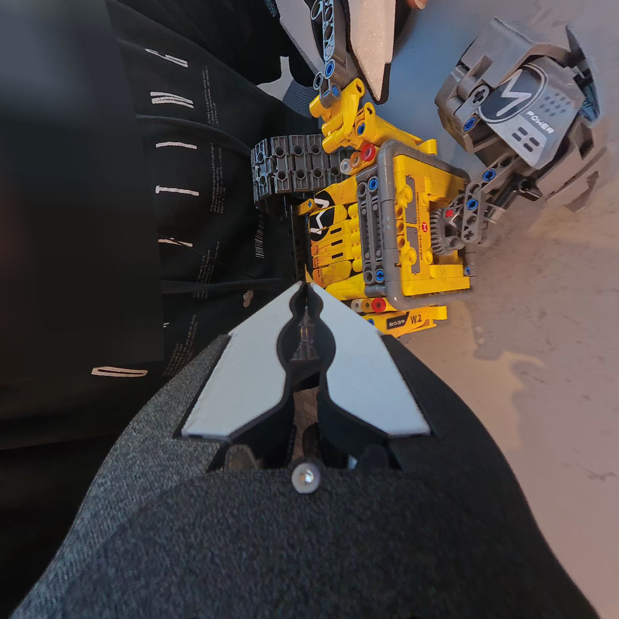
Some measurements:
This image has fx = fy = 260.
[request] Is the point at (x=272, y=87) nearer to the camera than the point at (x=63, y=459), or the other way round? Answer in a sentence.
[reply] Pretty sure it's the point at (x=63, y=459).
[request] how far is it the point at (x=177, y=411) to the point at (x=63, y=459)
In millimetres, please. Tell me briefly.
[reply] Best guess: 222 millimeters.
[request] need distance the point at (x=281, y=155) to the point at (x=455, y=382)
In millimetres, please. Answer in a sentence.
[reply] It's about 216 millimeters.
